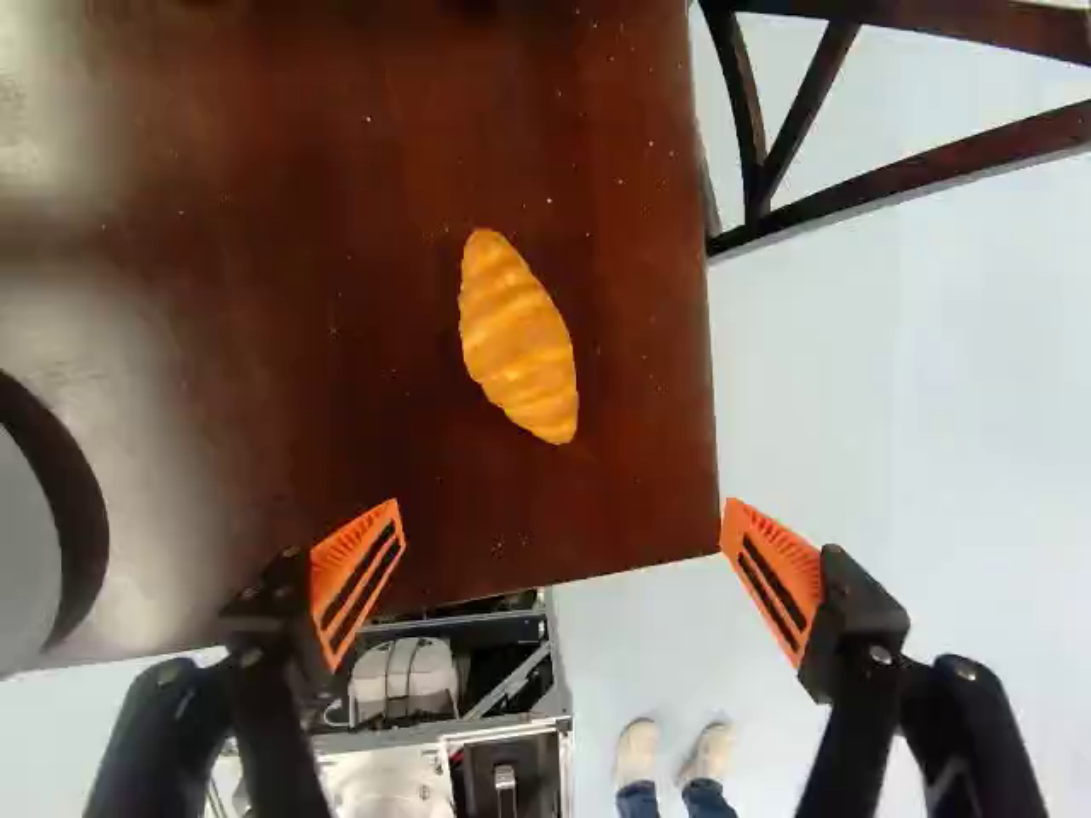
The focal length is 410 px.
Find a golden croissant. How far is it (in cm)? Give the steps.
Location: (517, 345)
Endpoints: (501, 234), (529, 430)
Size in the image = √((529 - 501)² + (430 - 234)²) = 198 px
True size ≈ 12.3 cm
Distance from the camera = focal length · true size / size in the image = 410 · 12.3 / 198 = 25.5 cm
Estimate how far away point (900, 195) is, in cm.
34.9
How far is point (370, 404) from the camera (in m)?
0.280
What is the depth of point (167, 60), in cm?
22.5
